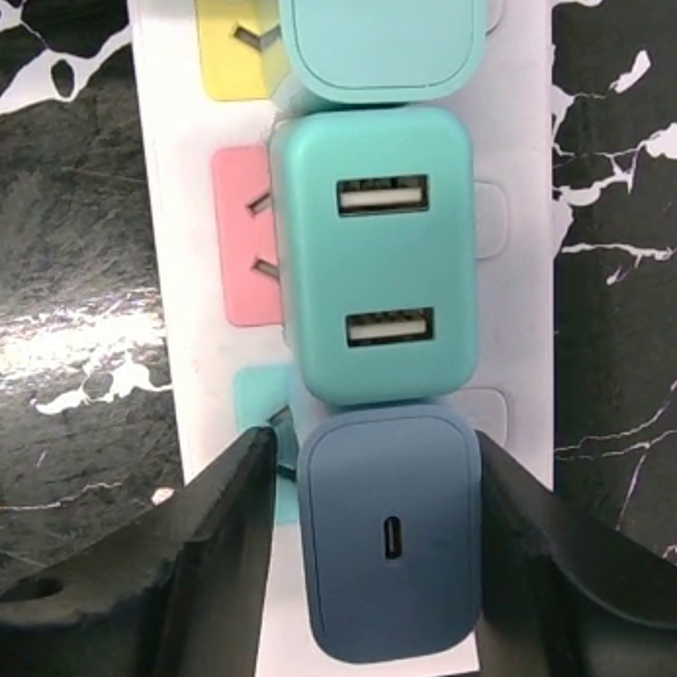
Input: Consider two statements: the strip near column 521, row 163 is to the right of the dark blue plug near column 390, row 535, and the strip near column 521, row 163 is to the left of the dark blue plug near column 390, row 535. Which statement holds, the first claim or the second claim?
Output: The first claim
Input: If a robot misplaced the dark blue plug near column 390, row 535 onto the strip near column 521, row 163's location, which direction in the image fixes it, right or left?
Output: Left
